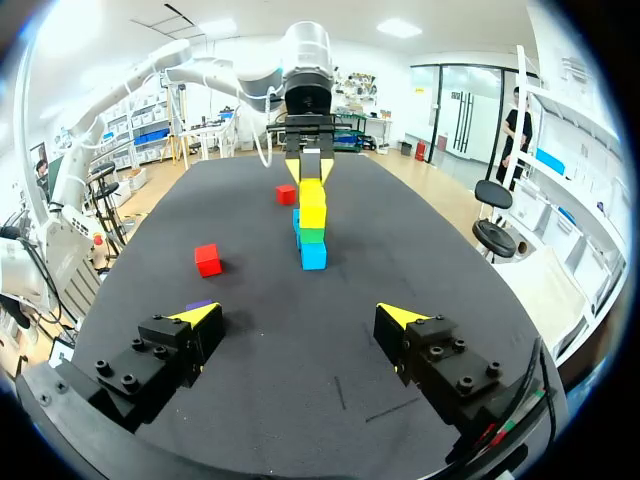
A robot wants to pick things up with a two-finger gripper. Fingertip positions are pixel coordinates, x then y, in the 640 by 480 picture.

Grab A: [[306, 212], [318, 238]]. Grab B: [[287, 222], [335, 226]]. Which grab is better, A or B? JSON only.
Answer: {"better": "B", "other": "finger_hits_object"}

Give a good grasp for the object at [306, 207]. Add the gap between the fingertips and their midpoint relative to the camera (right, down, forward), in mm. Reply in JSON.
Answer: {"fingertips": [[291, 212], [330, 212]], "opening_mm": 53, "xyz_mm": [7, -28, 288]}

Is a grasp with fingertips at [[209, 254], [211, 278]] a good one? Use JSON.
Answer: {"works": true}

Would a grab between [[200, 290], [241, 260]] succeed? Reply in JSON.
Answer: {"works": false, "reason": "slips"}

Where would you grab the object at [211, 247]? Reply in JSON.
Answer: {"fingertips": [[192, 269], [228, 261]]}

